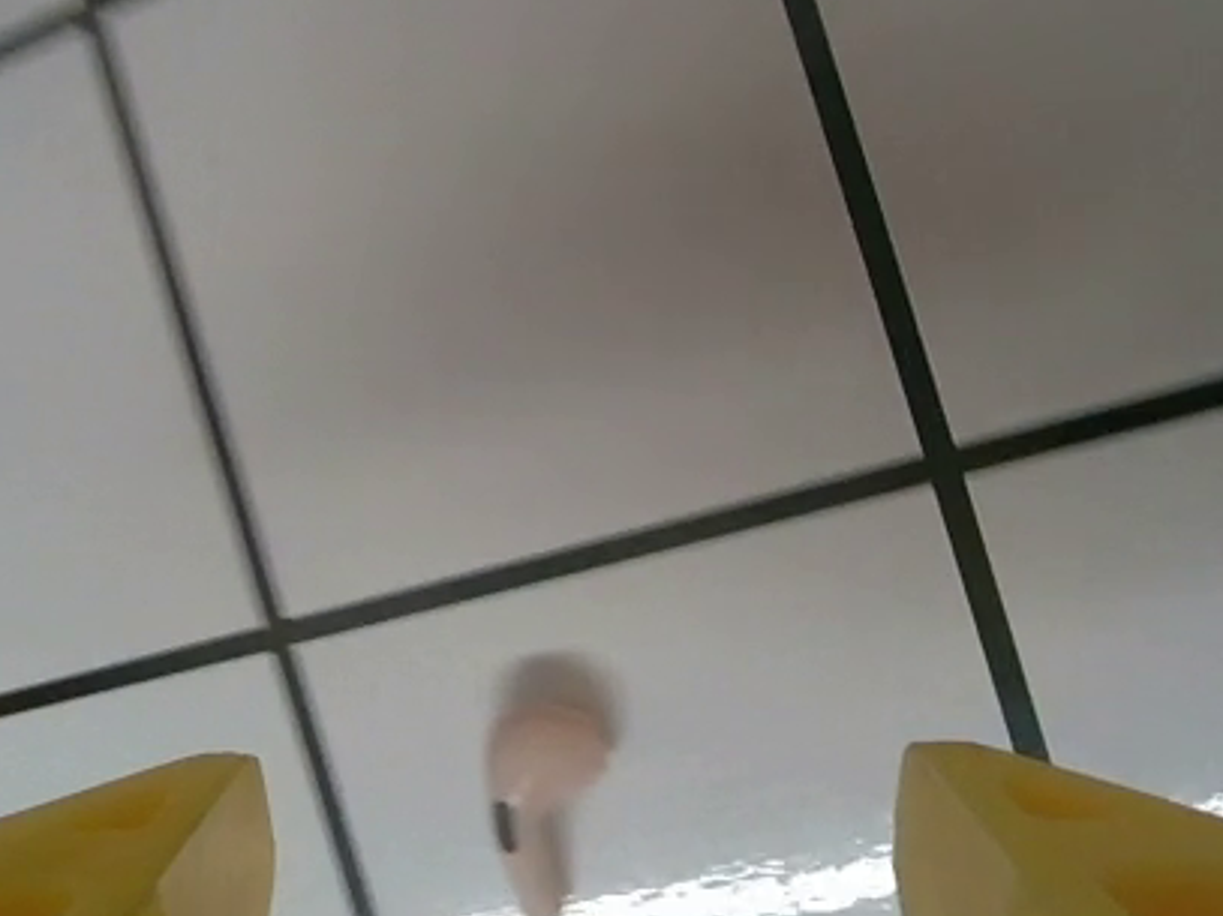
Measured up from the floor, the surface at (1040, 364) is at 0 millimeters.
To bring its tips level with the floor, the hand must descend 69 millimeters.
